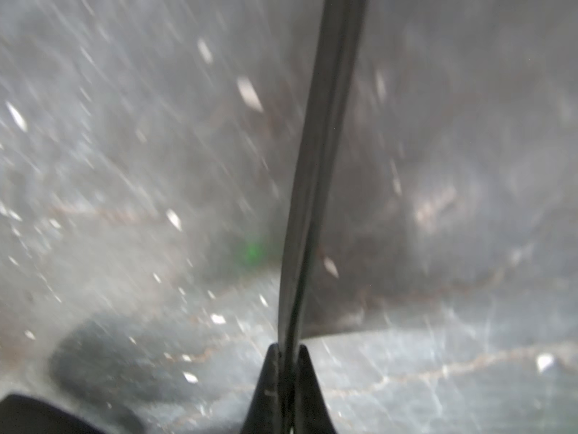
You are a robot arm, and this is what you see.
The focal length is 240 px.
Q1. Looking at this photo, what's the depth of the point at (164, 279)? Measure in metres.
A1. 0.106 metres

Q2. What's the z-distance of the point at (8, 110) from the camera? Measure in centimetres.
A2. 8.5 centimetres

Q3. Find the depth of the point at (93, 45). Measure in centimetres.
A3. 6.9 centimetres

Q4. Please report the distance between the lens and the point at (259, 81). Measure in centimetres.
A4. 6.4 centimetres

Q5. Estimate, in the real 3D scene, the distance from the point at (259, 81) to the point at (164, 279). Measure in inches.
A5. 3.4 inches

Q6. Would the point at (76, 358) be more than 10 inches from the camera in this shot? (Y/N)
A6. N

